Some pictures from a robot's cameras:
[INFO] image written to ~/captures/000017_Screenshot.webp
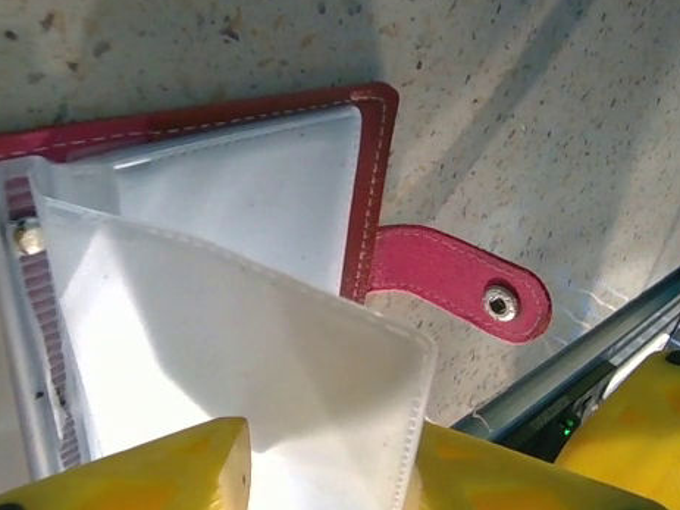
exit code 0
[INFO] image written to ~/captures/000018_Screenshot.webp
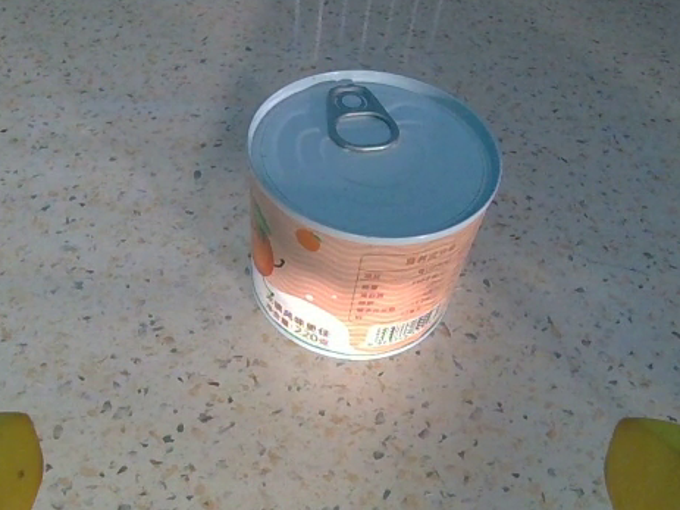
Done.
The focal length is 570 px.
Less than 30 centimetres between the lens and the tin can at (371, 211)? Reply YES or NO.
YES

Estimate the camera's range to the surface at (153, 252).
21.5 centimetres

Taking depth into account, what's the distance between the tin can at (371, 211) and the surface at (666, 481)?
9.4 centimetres

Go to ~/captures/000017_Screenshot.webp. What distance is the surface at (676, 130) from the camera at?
29.9 centimetres

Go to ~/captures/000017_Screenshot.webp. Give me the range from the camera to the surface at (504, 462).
7.5 centimetres

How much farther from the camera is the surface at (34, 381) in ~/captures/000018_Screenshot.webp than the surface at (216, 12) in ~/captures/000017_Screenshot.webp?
8.2 centimetres

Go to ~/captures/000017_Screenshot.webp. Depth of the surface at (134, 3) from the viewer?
8.3 centimetres

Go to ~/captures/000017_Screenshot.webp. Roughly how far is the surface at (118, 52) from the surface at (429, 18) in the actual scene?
7.4 centimetres

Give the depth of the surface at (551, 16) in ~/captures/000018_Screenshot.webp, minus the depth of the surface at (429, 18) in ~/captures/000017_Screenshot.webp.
24.4 centimetres

